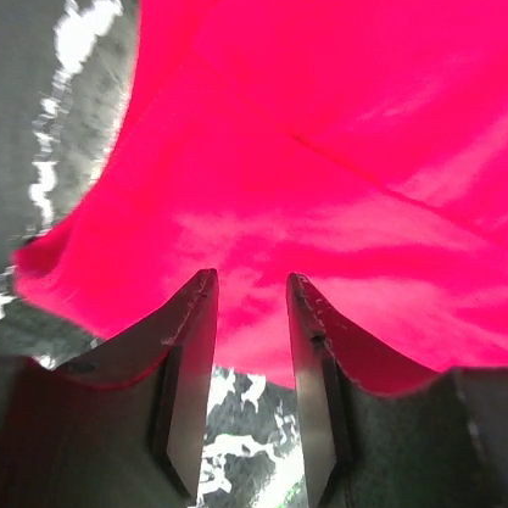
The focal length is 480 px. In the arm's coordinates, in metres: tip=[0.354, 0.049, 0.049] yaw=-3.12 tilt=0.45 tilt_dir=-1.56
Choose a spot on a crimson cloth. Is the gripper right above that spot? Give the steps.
Crimson cloth: at (392, 116)
Where the gripper would land: (252, 247)
Gap right in the picture ≈ 0.046 m
Gap up in the picture ≈ 0.048 m
Picture right, in the arm's axes = (cos(yaw), sin(yaw)) = (cos(-3.12), sin(-3.12)) = (-1.000, -0.022)
Picture up, in the arm's axes = (-sin(yaw), cos(yaw)) = (0.022, -1.000)
Move = gap right × picture right + gap up × picture up = 0.046 × (-1.000, -0.022) + 0.048 × (0.022, -1.000) = (-0.045, -0.049) m
Goal = tip + move = (0.354, 0.049) + (-0.045, -0.049) = (0.309, 0.000) m
Distance to move = √((-0.045)² + (-0.049)²) = 0.067 m
Lined up (within 0.02 m)? 0.067 ≥ 0.02, so no
